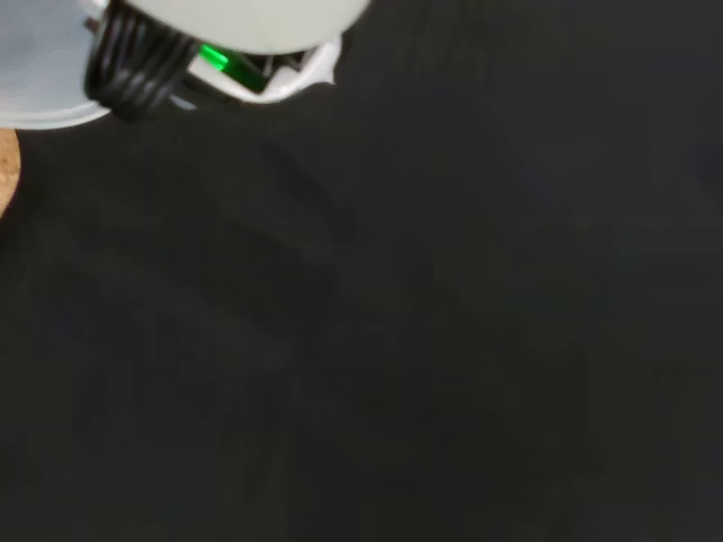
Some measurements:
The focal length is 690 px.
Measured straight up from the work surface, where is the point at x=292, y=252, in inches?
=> 0.0 inches.
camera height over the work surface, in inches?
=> 12.3 inches.
